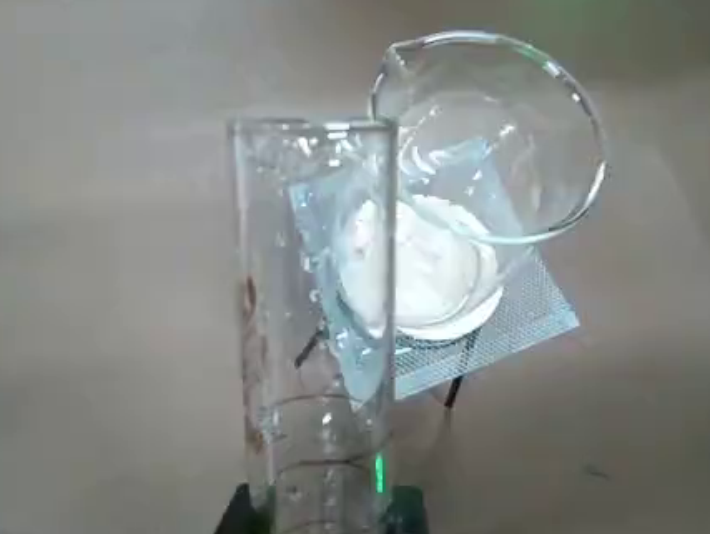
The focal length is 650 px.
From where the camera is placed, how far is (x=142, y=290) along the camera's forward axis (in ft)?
1.479

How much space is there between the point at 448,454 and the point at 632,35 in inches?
17.73

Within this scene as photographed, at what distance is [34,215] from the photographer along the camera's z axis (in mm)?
461

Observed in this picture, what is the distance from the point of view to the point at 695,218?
0.551m

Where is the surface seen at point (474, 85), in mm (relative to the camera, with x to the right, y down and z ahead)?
(51, -78, 282)

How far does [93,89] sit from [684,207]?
497 millimetres

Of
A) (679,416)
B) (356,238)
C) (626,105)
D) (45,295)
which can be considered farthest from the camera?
(626,105)

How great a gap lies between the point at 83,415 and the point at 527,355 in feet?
1.021

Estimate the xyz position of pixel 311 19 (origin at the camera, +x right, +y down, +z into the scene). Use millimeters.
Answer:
(-37, -215, 576)

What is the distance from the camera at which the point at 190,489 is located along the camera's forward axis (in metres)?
0.401

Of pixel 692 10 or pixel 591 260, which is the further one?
pixel 692 10

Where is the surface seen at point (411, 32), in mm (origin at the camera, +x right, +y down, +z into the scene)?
(51, -208, 587)

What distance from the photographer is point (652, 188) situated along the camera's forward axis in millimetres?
557

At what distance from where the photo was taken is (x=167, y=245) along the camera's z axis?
46.7 cm

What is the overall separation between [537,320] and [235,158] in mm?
263

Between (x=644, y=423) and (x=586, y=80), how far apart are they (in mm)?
314

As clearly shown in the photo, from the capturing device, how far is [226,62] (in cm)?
54.2

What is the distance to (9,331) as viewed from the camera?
16.73 inches

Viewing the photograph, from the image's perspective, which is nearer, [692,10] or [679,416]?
[679,416]

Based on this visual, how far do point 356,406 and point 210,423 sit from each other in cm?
32.0

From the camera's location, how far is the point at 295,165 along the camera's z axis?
0.115 metres

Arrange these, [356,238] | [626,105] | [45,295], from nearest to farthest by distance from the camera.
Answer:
[356,238], [45,295], [626,105]

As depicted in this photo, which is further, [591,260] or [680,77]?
[680,77]
